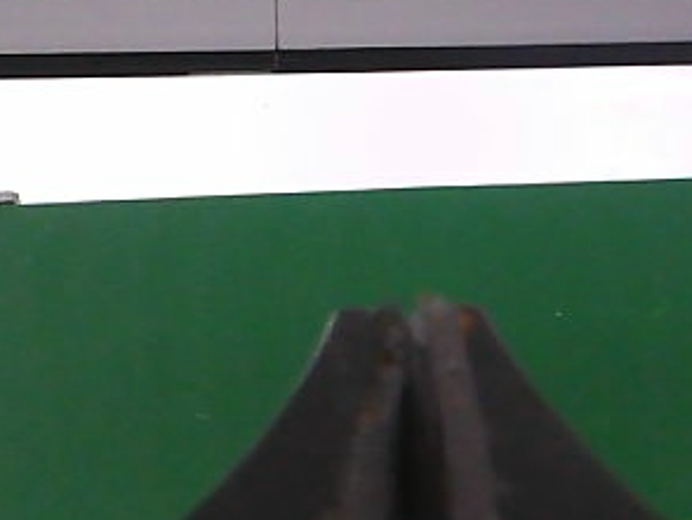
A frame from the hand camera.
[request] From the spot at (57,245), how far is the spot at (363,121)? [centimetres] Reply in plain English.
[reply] The real-world distance between the spot at (57,245) and the spot at (363,121) is approximately 19.9 cm.
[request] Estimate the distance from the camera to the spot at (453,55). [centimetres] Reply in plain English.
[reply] The spot at (453,55) is at a depth of 60.2 cm.
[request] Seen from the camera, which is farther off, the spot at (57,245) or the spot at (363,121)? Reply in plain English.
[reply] Of the spot at (57,245) and the spot at (363,121), the one with the larger depth is the spot at (363,121).
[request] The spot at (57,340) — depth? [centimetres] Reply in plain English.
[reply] The range from the camera to the spot at (57,340) is 38.5 cm.
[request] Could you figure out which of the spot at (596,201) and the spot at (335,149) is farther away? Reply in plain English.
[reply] Given the spot at (596,201) and the spot at (335,149), the farther one from the lens is the spot at (335,149).
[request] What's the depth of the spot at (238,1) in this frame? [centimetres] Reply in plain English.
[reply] Seen from the camera, the spot at (238,1) lies at a depth of 56.6 cm.
